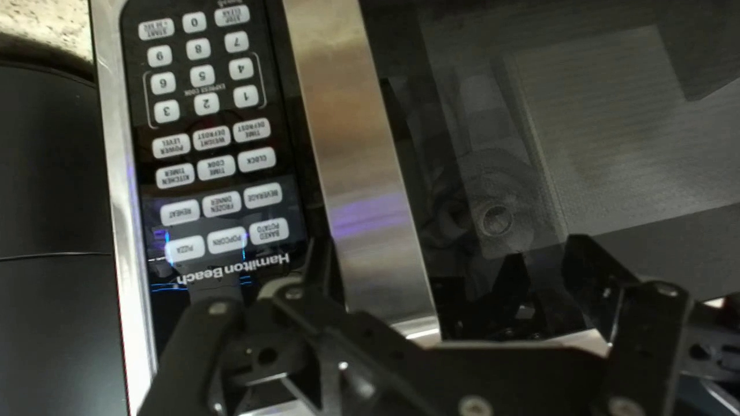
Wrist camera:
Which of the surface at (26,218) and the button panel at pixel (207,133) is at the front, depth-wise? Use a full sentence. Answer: The surface at (26,218) and the button panel at pixel (207,133) differ in depth, and the closer of them is the button panel at pixel (207,133).
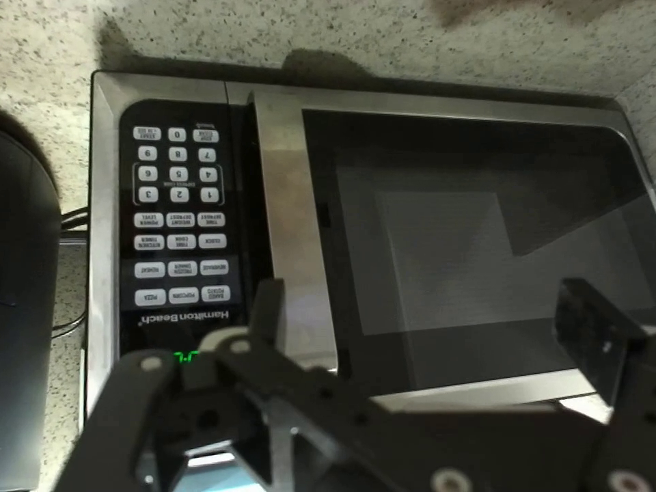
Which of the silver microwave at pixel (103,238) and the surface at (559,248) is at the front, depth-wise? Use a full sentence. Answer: The silver microwave at pixel (103,238) and the surface at (559,248) differ in depth, and the closer of them is the silver microwave at pixel (103,238).
